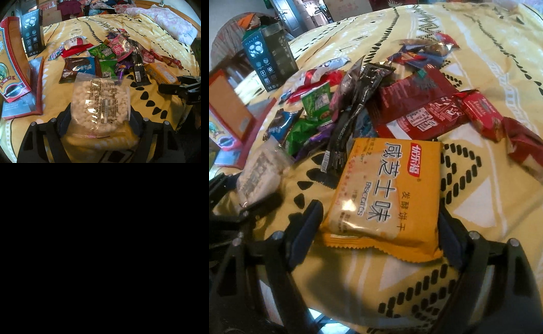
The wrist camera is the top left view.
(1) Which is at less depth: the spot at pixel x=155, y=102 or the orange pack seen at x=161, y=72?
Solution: The spot at pixel x=155, y=102
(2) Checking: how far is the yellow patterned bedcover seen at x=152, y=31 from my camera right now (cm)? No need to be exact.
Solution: Roughly 46 cm
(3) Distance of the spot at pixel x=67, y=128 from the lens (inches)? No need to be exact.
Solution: Roughly 3 in
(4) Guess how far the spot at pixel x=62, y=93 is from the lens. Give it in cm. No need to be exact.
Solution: Roughly 12 cm
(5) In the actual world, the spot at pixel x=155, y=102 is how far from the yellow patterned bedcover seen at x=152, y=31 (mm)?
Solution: Roughly 674 mm
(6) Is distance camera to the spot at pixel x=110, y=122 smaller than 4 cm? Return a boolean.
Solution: False
